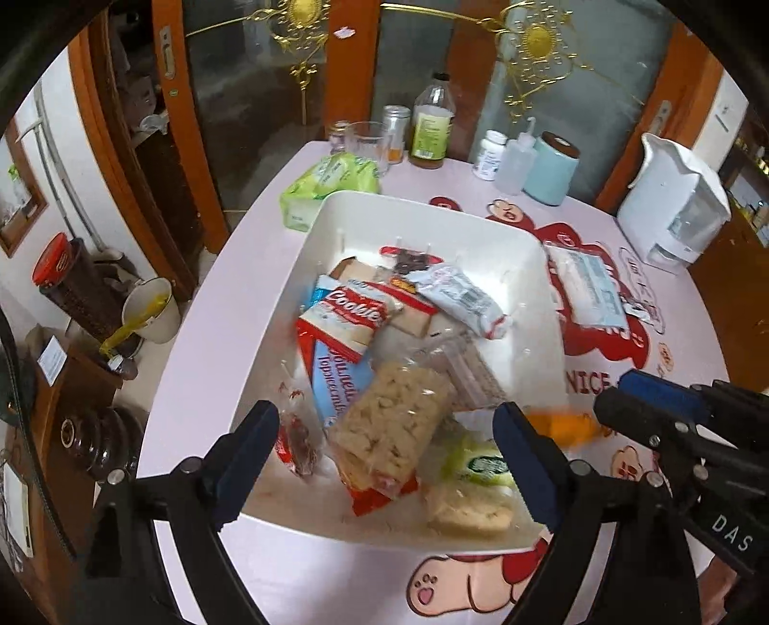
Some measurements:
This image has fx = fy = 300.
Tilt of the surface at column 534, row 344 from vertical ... 2°
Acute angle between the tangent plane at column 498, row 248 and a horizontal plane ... 87°
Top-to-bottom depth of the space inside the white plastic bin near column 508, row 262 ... 0.082 metres
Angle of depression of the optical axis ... 56°
